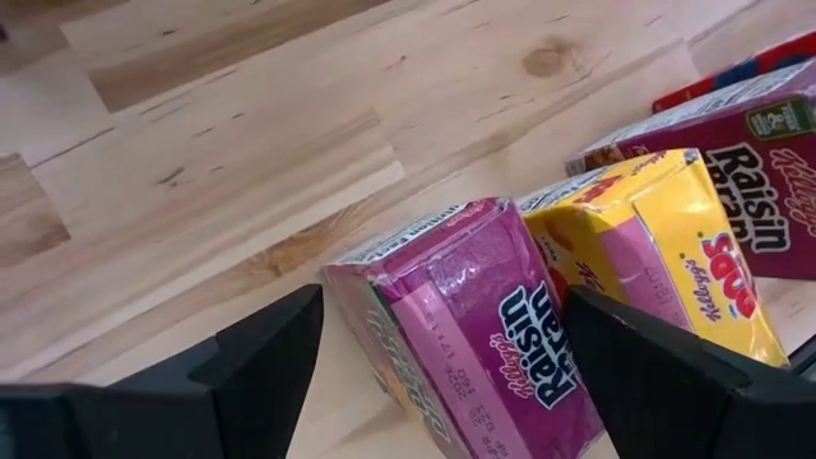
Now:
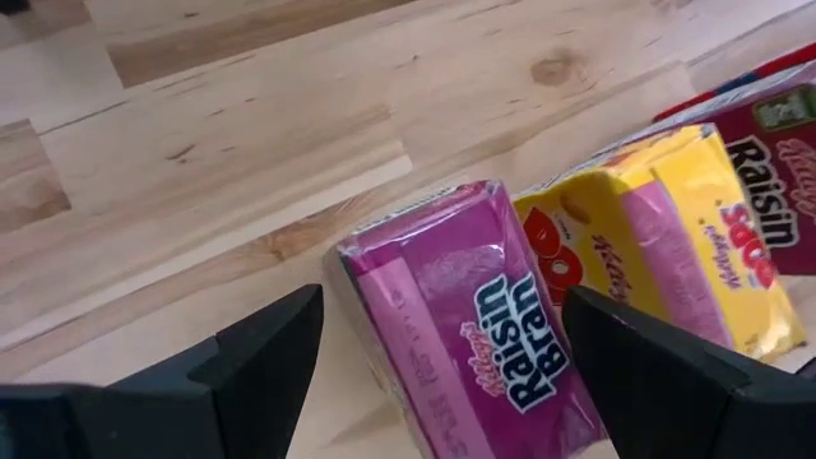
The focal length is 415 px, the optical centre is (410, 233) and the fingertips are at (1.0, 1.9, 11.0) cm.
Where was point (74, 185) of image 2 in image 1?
[71, 216]
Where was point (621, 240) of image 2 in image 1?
[603, 273]
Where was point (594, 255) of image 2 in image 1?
[580, 280]
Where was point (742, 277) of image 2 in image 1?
[723, 308]
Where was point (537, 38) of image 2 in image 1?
[528, 27]
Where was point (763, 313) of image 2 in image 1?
[745, 342]
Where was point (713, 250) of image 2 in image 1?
[693, 284]
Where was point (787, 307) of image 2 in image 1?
[769, 336]
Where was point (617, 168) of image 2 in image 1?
[598, 204]
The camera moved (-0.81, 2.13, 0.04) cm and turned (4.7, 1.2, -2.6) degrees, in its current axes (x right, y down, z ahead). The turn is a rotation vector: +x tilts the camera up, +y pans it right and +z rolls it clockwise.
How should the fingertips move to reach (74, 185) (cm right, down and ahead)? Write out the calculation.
Match in image 1: (71, 216)
Lens distortion: small
Corrected for the turn = (71, 216) rotated by (-4.7, -1.2, 2.6) degrees = (57, 234)
Shift in y = 234 - 185 = 49 px
Pixels from centre = 234 - 233 = 1 px
Depth = (focal length * move down - pixels from centre * move ahead) / shift = (415 * 2.13 - 1 * 0.04) / 49 = (883.95 - 0.04) / 49 = 883.91 / 49 = 18.0 cm
Right of the camera: about -14.8 cm
Down from the camera: about -2.1 cm
From the fingertips = (right, down, depth) - fingertips = (-14.8, -2.1, 18.0) - (1.0, 1.9, 11.0) = (-15.8, -4.0, 7.0) cm
Between the fingers? no
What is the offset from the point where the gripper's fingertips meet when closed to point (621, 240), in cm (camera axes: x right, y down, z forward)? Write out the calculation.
Match in image 1: (603, 273)
Lens distortion: small
Corrected for the turn = (603, 273) rotated by (-4.7, -1.2, 2.6) degrees = (592, 316)
Shift in y = 316 - 240 = 76 px
Pixels from centre = 316 - 233 = 83 px
Depth = (focal length * move down - pixels from centre * move ahead) / shift = (415 * 2.13 - 83 * 0.04) / 76 = (883.95 - 3.32) / 76 = 880.63 / 76 = 11.6 cm
Right of the camera = (x - centre x) * depth / focal length = (621 - 410) * 11.6 / 415 = 5.9 cm
Down from the camera = (y - centre y) * depth / focal length = (240 - 233) * 11.6 / 415 = 0.2 cm
From the fingertips = (right, down, depth) - fingertips = (5.9, 0.2, 11.6) - (1.0, 1.9, 11.0) = (4.9, -1.7, 0.6) cm
Between the fingers? maybe
